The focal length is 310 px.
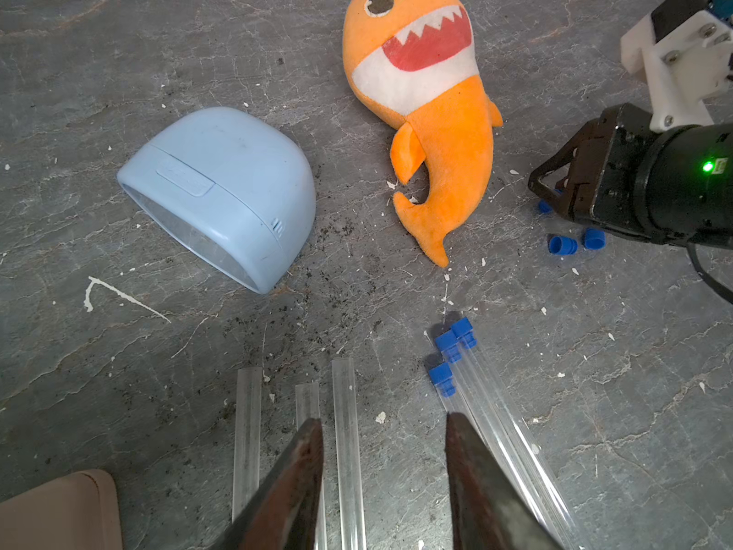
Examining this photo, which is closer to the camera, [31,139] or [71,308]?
[71,308]

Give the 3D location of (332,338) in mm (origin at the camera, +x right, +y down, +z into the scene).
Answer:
(-24, 44, 235)

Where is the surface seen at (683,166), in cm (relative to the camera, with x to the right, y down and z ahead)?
(17.3, -5.6, 15.5)

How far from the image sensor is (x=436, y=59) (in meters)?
0.227

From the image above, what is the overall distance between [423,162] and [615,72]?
0.972 feet

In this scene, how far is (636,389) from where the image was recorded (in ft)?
0.771

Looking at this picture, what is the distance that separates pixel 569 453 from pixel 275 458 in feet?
0.677

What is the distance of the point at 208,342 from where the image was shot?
0.754 feet

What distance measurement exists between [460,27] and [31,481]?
40.5cm

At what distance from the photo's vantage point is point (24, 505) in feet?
0.567

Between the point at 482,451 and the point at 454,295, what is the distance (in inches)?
7.19

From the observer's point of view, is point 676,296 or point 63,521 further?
point 676,296

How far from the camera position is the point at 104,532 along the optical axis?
0.182 metres

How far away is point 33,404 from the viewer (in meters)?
0.213

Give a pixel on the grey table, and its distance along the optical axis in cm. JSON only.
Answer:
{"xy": [659, 404], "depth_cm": 23.2}

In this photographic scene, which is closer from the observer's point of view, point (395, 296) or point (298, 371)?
point (298, 371)

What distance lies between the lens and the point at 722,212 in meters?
0.143

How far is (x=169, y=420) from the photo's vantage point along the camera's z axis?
0.213 metres
